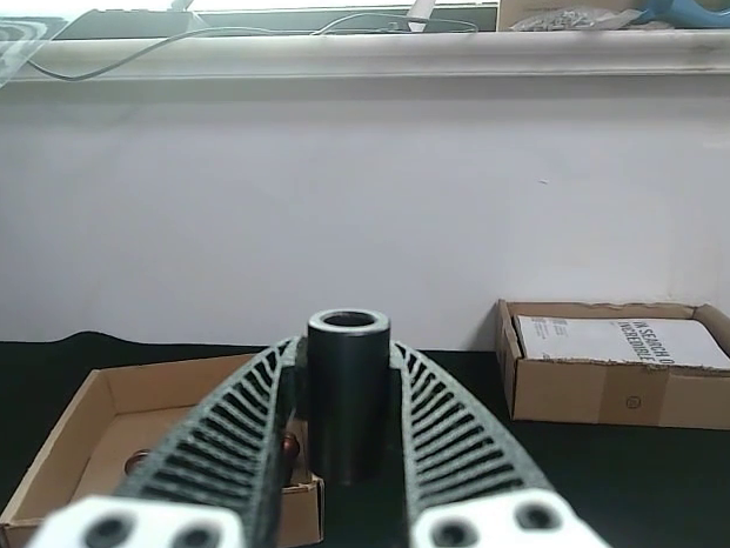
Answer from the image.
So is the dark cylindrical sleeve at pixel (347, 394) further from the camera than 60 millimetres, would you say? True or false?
True
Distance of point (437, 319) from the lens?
491 millimetres
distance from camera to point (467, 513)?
76 millimetres
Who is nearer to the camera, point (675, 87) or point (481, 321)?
Point (675, 87)
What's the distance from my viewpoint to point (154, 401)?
404 millimetres
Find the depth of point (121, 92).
429 millimetres
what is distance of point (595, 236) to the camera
454 millimetres
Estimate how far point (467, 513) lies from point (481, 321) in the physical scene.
422 millimetres
